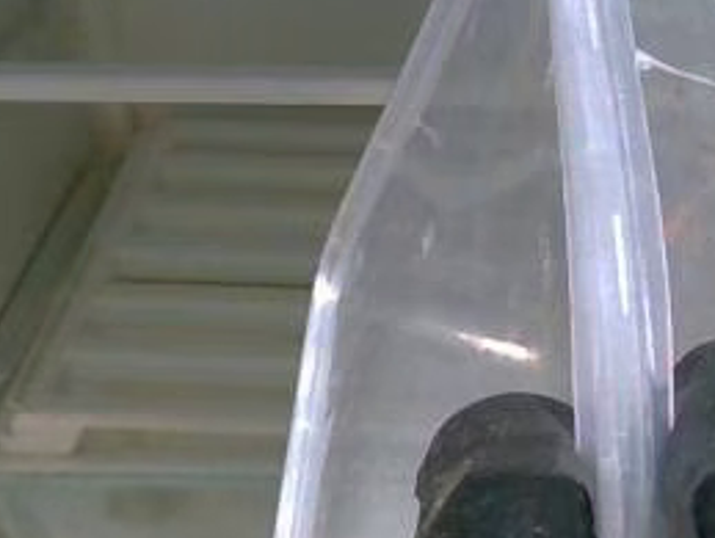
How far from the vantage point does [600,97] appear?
4.02 inches

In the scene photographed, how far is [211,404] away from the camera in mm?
452

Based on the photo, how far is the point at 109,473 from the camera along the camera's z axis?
458 millimetres

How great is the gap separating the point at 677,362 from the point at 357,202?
0.125 meters

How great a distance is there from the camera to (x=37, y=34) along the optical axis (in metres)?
0.576

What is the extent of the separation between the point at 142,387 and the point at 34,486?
0.202ft

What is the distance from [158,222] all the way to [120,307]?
0.064 meters

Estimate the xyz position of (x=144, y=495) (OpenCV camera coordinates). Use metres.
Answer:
(-0.087, 0.094, 0.471)

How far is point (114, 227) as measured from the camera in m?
0.555

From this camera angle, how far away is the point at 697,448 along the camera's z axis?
76mm

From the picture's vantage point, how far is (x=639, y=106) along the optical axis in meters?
0.104

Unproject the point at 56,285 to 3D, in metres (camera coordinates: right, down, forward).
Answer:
(-0.133, 0.009, 0.523)

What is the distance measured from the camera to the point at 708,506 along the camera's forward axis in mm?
68

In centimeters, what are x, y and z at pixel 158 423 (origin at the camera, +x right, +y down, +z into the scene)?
(-7.7, 6.1, 44.7)

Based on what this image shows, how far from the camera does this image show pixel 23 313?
50.9 cm
